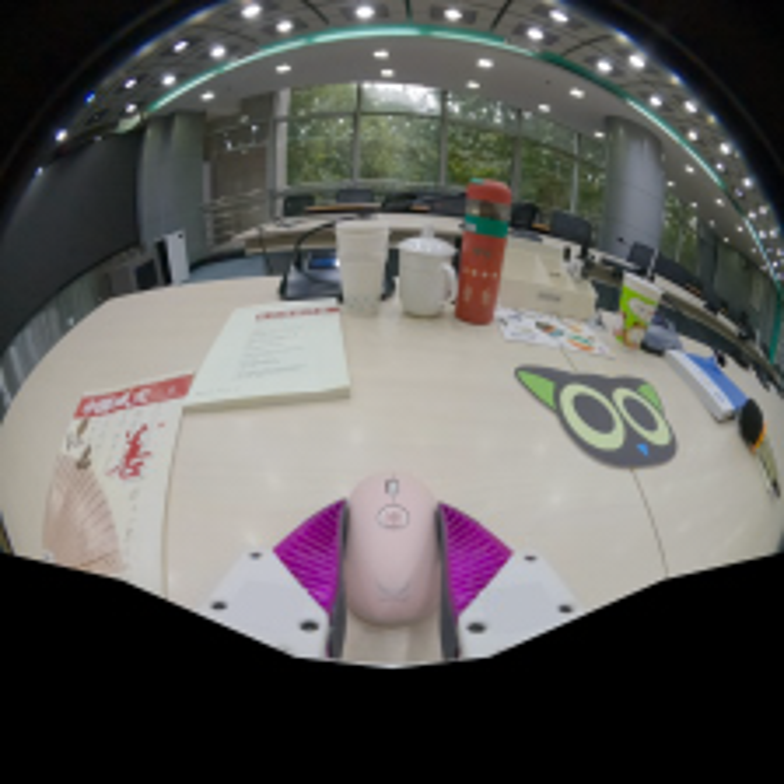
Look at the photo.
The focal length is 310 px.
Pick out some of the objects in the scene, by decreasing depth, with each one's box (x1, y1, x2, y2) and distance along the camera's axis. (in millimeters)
black office chair: [284, 192, 315, 217]; 3852 mm
black office chair: [550, 210, 592, 245]; 2484 mm
black office chair: [511, 203, 539, 231]; 2411 mm
black office chair: [382, 192, 420, 214]; 2275 mm
black office chair: [424, 192, 466, 217]; 2256 mm
beige box: [500, 242, 598, 318]; 523 mm
sticker sheet: [497, 308, 612, 357]; 464 mm
white lidded mug: [399, 228, 458, 315]; 414 mm
white plastic cup: [336, 220, 388, 315]; 387 mm
green paper cup: [616, 273, 662, 350]; 374 mm
red thermos bottle: [455, 178, 511, 326]; 351 mm
white paper notepad: [186, 301, 350, 410]; 346 mm
cat face mouse pad: [514, 368, 676, 469]; 281 mm

